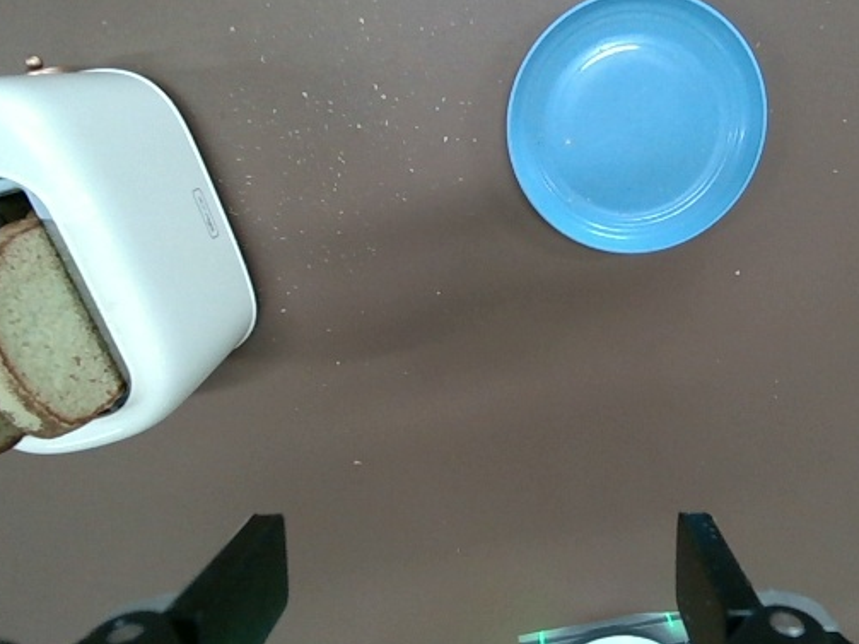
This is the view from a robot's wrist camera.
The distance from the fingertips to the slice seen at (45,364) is 0.297 m.
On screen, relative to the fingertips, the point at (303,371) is higher.
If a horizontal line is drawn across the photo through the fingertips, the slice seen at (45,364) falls above it.
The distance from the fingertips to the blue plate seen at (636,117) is 0.408 m.
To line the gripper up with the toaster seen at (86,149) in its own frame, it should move 0.240 m to the left and 0.116 m up.
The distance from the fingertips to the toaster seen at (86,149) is 0.344 m.
